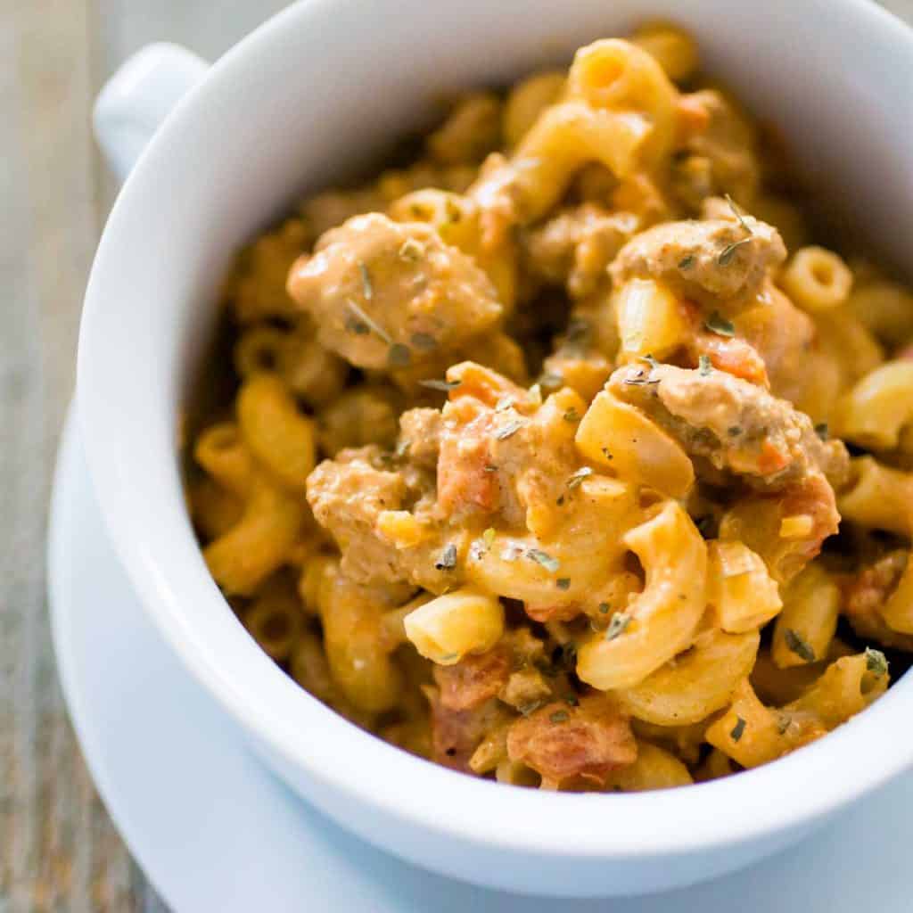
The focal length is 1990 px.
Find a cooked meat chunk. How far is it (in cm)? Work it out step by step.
Location: (727, 423)
Edges: (615, 372), (829, 466)
Apparent size = √((829 - 615)² + (466 - 372)²) = 234 px
Actual size ≈ 3.2 cm
Depth = focal length × actual size / apparent size = 1990 × 3.2 / 234 = 27.2 cm
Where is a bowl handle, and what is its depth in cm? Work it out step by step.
Location: (142, 101)
Edges: (105, 157), (180, 45)
Apparent size = √((180 - 105)² + (157 - 45)²) = 135 px
Actual size ≈ 2.1 cm
Depth = focal length × actual size / apparent size = 1990 × 2.1 / 135 = 31.0 cm
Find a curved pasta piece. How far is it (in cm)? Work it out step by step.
Location: (652, 605)
Edges: (613, 687), (690, 518)
Apparent size = √((690 - 613)² + (687 - 518)²) = 186 px
Actual size ≈ 2.5 cm
Depth = focal length × actual size / apparent size = 1990 × 2.5 / 186 = 26.7 cm
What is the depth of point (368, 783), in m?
0.25
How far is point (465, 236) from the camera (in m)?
0.31
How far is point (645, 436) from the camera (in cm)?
27.3
